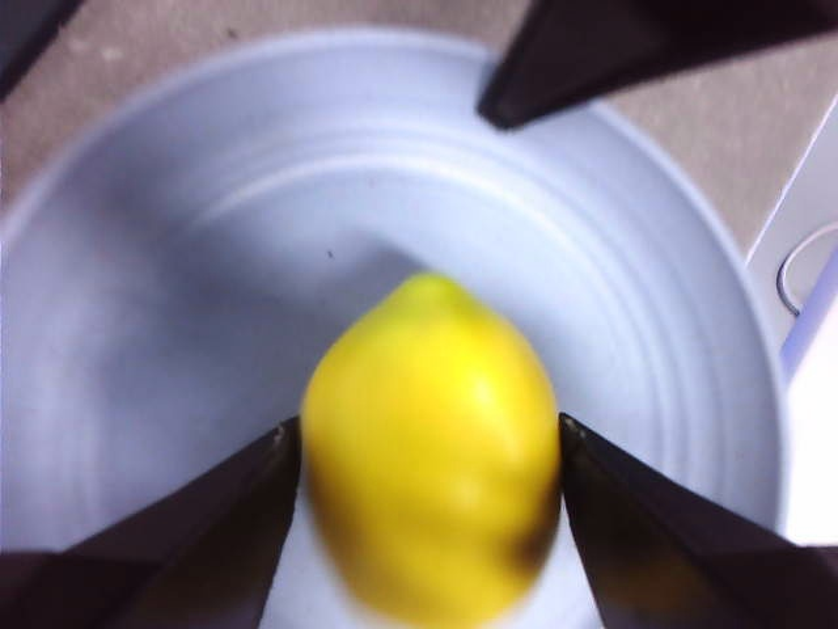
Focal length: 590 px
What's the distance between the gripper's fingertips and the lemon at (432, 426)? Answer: 30 millimetres
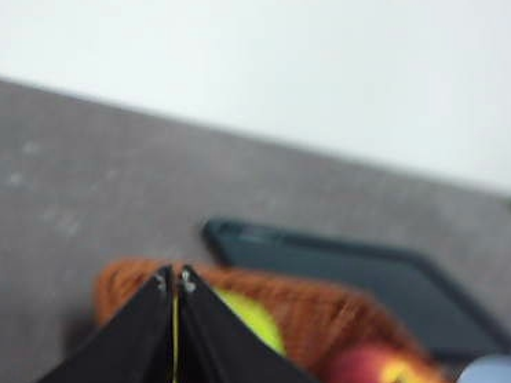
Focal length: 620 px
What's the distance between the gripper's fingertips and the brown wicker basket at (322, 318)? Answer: 289 millimetres
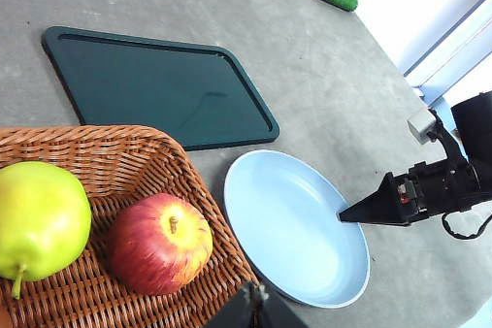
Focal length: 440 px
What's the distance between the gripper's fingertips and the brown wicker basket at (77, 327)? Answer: 219 millimetres
